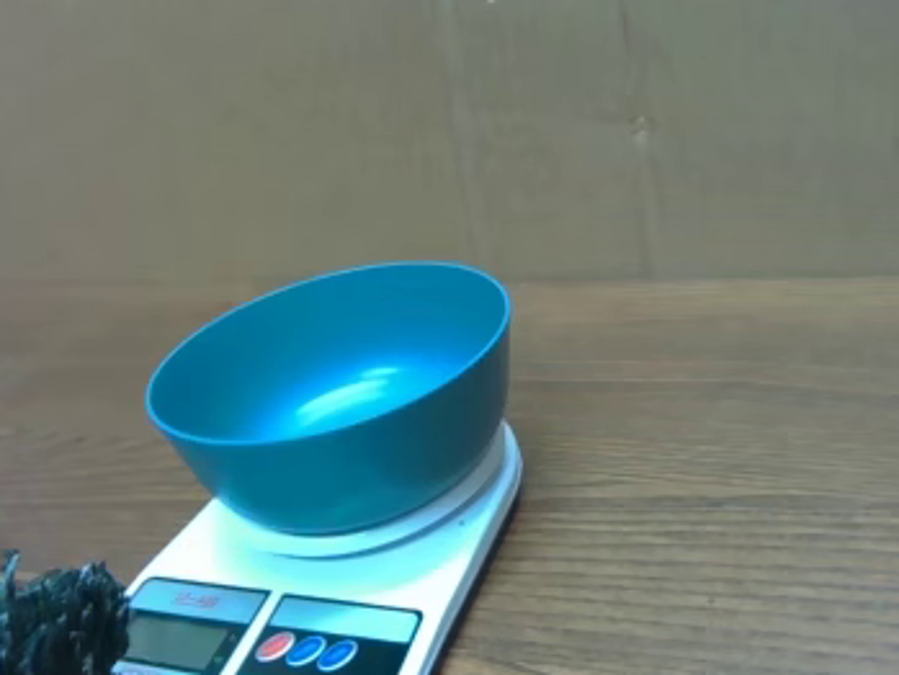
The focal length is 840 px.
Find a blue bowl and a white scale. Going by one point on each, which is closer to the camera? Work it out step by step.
Blue bowl: at (325, 400), depth: about 45.7 cm
White scale: at (292, 624), depth: about 33.9 cm
Comparison: 33.9 < 45.7
Closer to the camera: white scale
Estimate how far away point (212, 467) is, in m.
0.336
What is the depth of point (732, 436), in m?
0.446
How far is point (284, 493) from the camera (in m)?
0.333
